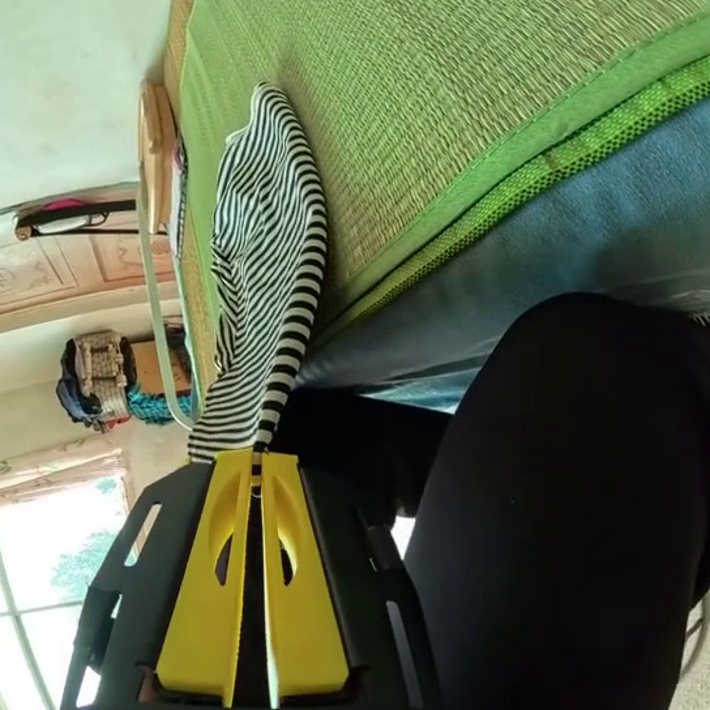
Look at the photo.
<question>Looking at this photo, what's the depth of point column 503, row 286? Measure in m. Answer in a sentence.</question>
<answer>The depth is 0.21 meters.</answer>
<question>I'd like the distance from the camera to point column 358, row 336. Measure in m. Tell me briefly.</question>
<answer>Around 0.31 meters.</answer>
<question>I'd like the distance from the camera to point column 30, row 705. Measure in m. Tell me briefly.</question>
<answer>Estimated at 1.54 meters.</answer>
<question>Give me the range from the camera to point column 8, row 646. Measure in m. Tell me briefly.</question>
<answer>Somewhere near 1.71 meters.</answer>
